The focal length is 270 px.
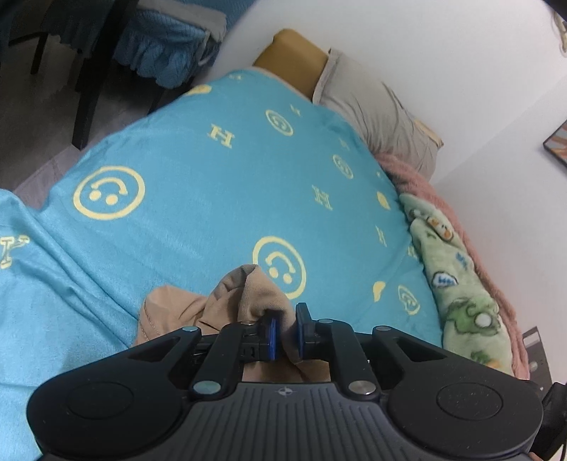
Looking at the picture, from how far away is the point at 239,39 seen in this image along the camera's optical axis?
2.906 feet

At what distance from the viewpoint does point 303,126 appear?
62.0 cm

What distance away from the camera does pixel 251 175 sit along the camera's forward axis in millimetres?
351

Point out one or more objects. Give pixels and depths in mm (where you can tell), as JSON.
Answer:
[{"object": "grey pillow", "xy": [376, 121], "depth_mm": 884}, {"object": "pink blanket", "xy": [418, 181], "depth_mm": 864}, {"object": "bedspread", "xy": [198, 213], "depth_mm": 256}, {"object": "crumpled tan garment", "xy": [227, 305]}, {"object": "mustard-coloured cushion", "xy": [291, 53], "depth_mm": 806}, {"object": "bed", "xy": [220, 199], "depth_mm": 287}]

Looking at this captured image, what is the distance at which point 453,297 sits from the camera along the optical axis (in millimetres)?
565

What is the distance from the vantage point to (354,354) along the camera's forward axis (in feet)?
0.253

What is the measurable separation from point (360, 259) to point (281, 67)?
2.706ft

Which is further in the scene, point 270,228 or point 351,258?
point 351,258

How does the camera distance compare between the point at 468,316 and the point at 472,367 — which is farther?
the point at 468,316

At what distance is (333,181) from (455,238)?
48.8cm

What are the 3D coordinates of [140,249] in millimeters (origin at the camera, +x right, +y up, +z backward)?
(-120, -2, -194)

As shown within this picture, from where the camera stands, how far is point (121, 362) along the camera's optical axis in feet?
0.205

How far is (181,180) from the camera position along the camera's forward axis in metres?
0.265

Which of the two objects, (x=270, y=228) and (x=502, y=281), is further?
(x=502, y=281)

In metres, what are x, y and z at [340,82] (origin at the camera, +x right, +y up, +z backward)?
(0.200, 0.605, -0.823)

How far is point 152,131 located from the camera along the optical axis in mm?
285

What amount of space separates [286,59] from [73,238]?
98.0cm

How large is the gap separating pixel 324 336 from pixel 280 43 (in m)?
1.063
